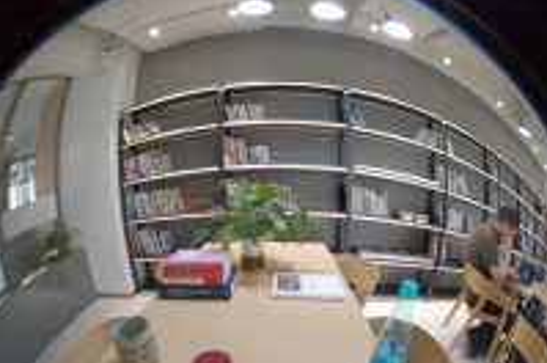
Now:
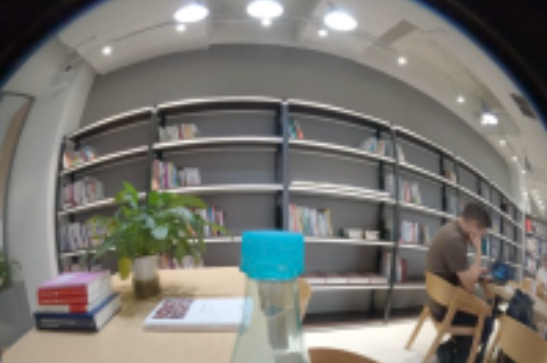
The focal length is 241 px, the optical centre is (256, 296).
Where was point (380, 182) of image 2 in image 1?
[431, 171]
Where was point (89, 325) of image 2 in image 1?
[224, 295]
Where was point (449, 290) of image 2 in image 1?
[482, 281]
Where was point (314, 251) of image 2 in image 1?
[371, 228]
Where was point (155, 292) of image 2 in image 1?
[261, 266]
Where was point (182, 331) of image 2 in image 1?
[301, 300]
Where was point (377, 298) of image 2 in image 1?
[423, 277]
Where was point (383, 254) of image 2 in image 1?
[431, 237]
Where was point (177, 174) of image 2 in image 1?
[247, 151]
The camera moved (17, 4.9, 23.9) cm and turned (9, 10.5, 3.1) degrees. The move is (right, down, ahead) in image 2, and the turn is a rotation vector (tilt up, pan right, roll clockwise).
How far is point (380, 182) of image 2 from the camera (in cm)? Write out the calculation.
In image 1: (431, 171)
Lens distortion: too large to triangulate
Depth by eye ≈ 203.5 cm
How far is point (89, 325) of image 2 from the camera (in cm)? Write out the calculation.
In image 1: (224, 295)
Lens distortion: too large to triangulate
Depth by eye ≈ 47.2 cm
